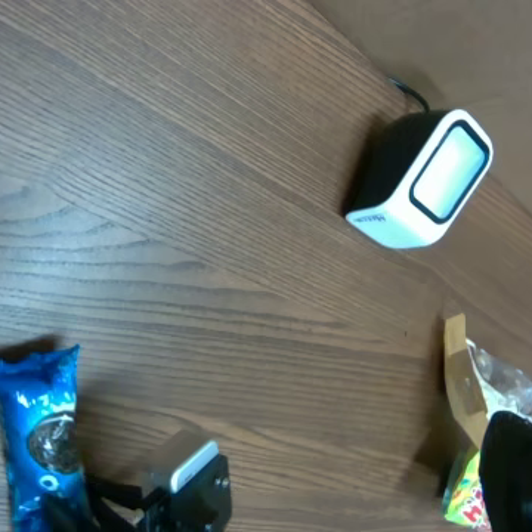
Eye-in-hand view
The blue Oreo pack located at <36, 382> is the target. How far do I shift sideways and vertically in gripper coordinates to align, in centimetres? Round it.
left: 11 centimetres, then down: 12 centimetres
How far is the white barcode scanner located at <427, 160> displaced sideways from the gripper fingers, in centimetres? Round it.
right: 18 centimetres
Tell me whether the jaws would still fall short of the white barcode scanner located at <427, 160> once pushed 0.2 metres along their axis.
yes
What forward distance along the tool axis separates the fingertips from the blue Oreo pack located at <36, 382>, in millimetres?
around 162 millimetres
